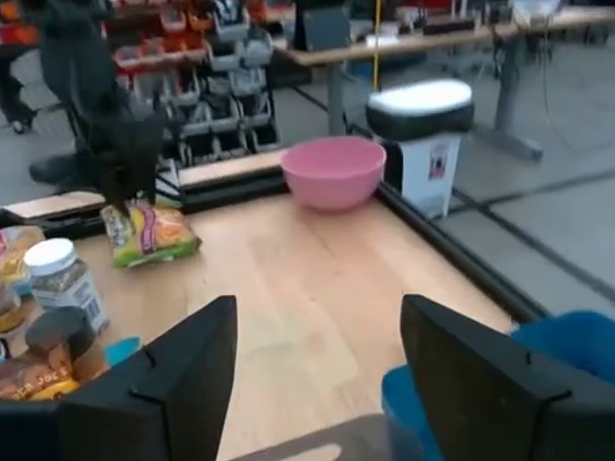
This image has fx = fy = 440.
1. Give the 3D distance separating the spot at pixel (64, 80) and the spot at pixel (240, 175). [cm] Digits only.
37
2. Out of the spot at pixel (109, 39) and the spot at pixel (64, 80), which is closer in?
spot at pixel (64, 80)
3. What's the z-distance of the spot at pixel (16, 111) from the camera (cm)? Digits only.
341
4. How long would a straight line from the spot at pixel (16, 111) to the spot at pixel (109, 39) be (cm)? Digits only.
205
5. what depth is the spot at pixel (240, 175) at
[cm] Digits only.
73
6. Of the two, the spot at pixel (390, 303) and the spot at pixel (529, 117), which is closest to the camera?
spot at pixel (390, 303)
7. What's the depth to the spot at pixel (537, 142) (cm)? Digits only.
295
